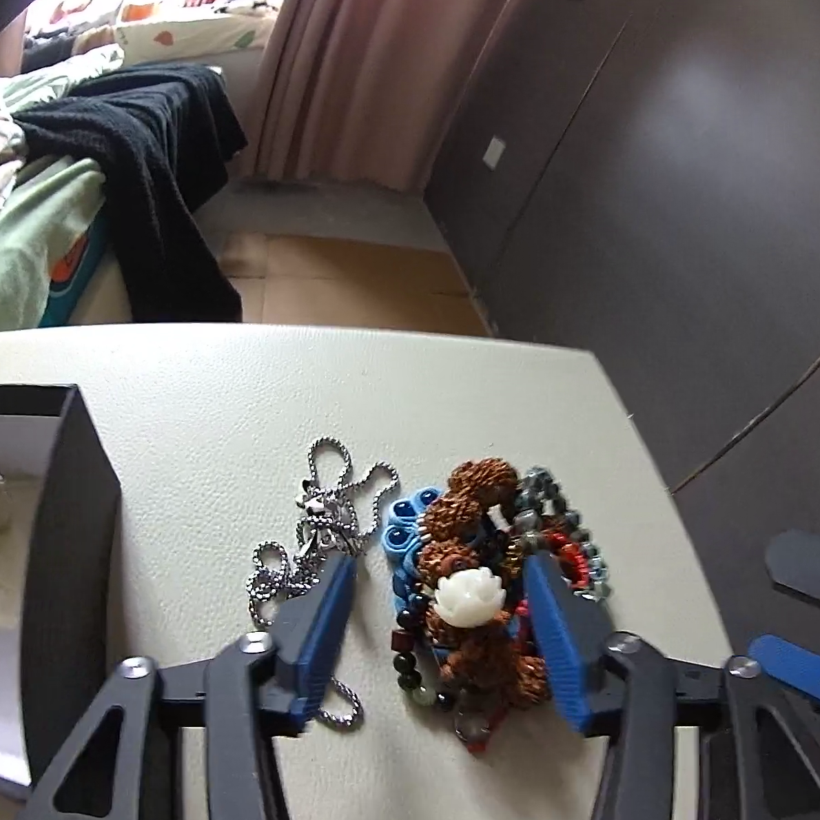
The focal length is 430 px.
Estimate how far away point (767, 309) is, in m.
0.402
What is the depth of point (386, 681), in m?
0.127
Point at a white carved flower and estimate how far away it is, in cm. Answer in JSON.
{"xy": [470, 598], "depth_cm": 10.5}
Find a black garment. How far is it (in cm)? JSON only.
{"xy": [176, 147], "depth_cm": 52.5}
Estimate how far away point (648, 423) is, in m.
0.606
